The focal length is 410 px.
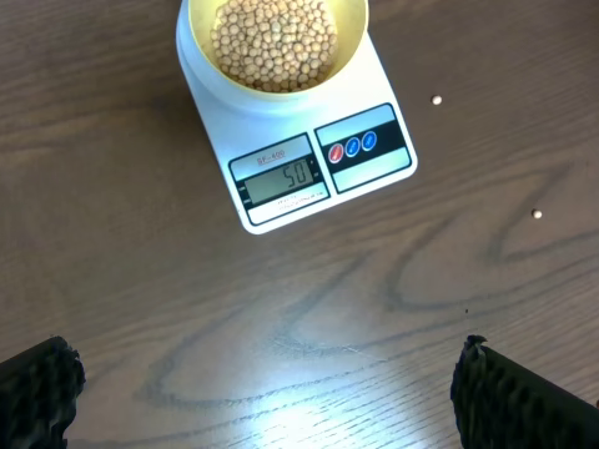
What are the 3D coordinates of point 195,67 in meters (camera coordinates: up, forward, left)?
(0.108, 0.274, 0.072)

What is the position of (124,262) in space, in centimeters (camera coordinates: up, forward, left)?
(-3.1, 31.7, 14.1)

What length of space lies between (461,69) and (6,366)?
0.387m

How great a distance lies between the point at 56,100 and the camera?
1.059 ft

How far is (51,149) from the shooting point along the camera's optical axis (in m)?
0.319

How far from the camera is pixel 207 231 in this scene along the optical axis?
32.7cm

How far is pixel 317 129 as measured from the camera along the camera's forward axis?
1.058 ft

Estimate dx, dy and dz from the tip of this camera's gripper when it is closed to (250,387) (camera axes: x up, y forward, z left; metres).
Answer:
(-0.096, 0.225, 0.032)

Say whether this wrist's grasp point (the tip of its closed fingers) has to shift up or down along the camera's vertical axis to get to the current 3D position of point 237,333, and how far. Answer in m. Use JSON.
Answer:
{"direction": "down", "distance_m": 0.054}

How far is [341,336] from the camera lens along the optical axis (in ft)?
1.086

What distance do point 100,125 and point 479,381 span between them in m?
0.332

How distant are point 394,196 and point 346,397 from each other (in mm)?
169

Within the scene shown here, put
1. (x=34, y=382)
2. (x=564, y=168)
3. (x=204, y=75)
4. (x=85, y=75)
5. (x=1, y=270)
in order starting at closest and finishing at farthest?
(x=34, y=382) < (x=204, y=75) < (x=1, y=270) < (x=85, y=75) < (x=564, y=168)

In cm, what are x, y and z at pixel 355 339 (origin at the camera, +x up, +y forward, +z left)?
(-9.3, 33.2, -4.4)

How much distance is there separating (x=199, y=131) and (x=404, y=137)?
6.63 inches

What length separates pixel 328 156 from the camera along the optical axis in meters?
0.324

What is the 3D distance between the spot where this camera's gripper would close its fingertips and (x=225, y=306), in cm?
23.6

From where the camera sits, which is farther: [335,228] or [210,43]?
[335,228]

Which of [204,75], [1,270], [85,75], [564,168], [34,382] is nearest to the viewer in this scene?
[34,382]

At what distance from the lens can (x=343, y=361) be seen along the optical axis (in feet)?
1.081

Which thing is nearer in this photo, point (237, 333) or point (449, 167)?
point (237, 333)

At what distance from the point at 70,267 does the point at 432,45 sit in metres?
0.360

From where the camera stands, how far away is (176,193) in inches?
12.86

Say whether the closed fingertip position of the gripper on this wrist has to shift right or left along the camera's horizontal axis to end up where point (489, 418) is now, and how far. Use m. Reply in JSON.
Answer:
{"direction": "right", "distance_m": 0.048}

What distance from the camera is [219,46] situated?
0.294 metres

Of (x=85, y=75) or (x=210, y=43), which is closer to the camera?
(x=210, y=43)

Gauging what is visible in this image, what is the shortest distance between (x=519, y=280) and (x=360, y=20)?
9.68 inches
